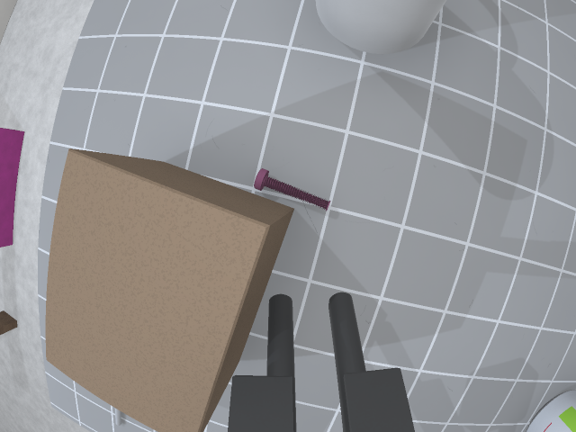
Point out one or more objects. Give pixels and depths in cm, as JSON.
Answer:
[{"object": "bolt", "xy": [287, 189], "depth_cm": 16.0}, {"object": "box", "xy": [156, 283], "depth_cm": 9.5}]

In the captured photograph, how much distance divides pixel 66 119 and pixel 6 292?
1.64 m

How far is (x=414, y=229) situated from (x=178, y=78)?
0.534 feet

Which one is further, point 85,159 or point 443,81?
point 443,81

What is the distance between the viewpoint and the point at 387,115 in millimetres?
159

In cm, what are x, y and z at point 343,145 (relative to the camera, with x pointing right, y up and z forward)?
(3.0, 3.8, 16.3)

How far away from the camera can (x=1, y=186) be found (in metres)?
0.95

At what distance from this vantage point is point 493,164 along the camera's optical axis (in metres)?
0.15

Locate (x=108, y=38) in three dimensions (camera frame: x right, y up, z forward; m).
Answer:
(-0.127, 0.126, 0.173)

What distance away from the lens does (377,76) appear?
0.517 ft

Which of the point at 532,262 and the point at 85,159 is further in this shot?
the point at 532,262

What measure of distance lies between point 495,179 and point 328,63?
11.7cm

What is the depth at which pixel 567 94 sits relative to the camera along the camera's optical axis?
0.14 m

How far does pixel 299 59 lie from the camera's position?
0.529 feet

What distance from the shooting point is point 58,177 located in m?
0.19

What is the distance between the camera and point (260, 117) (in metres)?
0.17

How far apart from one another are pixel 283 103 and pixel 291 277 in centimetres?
9.6
